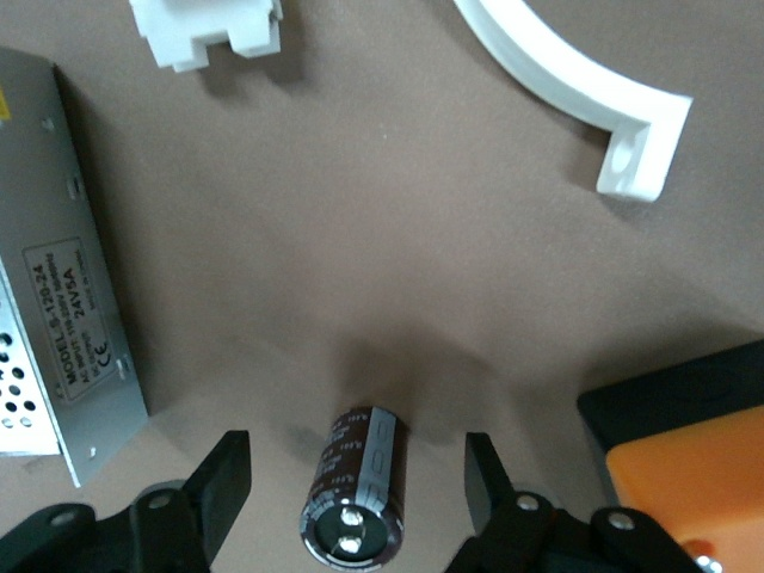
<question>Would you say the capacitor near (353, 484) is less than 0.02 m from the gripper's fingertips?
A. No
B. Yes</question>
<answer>A.</answer>
